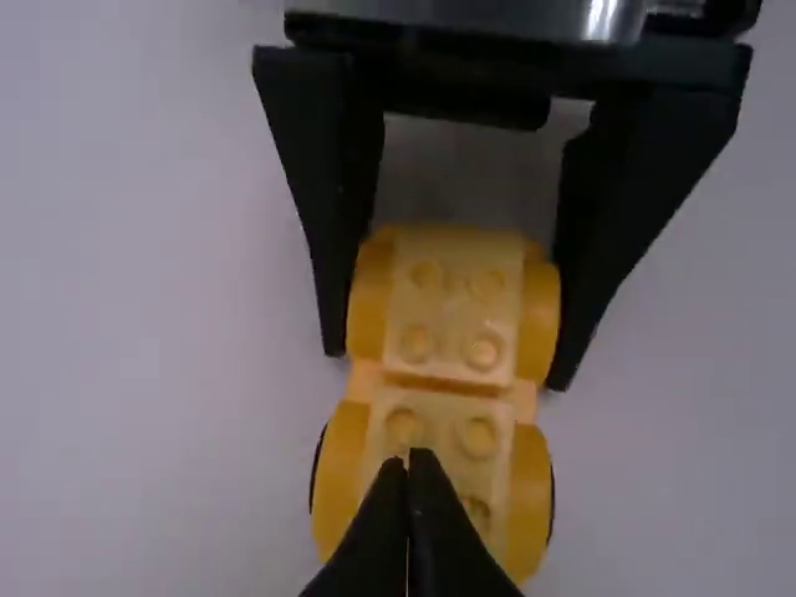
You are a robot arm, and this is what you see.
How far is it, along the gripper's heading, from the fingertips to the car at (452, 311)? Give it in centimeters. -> 3.3 centimeters
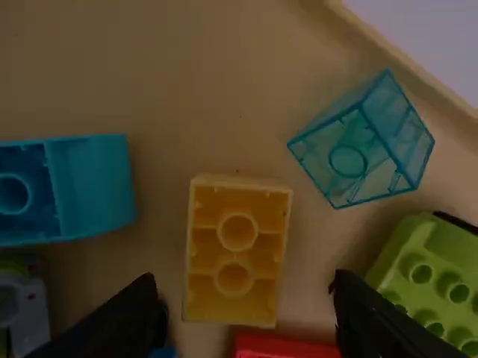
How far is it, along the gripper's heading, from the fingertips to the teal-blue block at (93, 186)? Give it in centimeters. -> 1.4 centimeters
